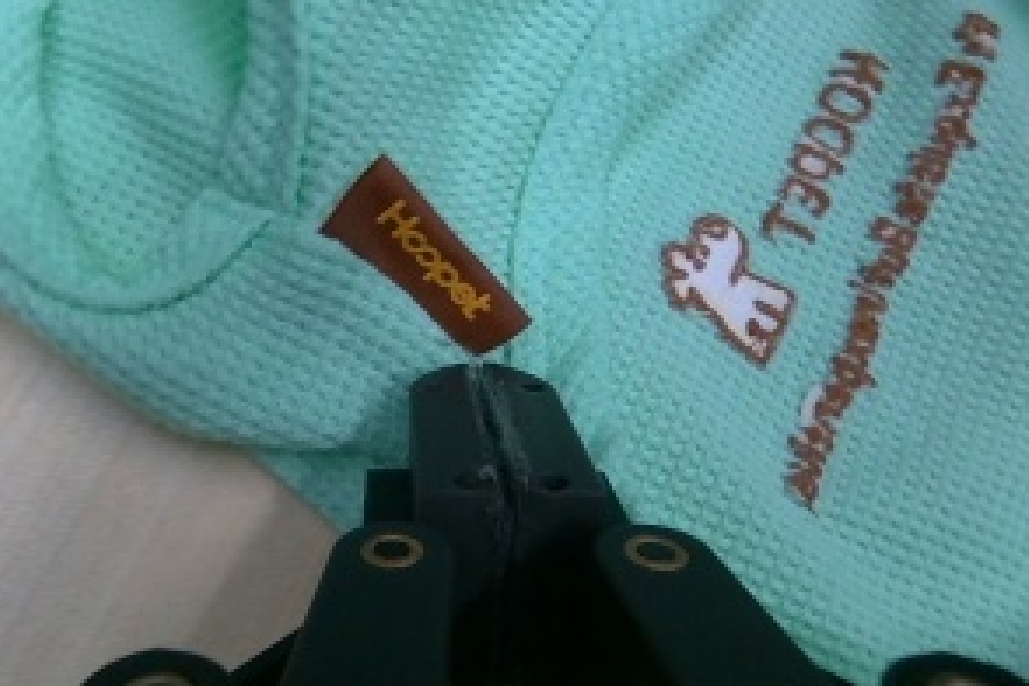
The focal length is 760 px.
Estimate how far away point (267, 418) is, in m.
0.093
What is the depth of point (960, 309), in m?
0.121
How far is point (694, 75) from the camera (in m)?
0.126
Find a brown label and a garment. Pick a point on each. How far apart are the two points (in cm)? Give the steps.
Brown label: pixel (386, 222), depth ~ 9.8 cm
Garment: pixel (789, 173), depth ~ 12.5 cm
Gap across the image ~ 6.7 cm
Depth gap = 12.5 - 9.8 = 2.7 cm
Straight-line distance = sqrt(gap across the image**2 + depth gap**2) = sqrt(6.7**2 + 2.7**2) = 7.2 cm
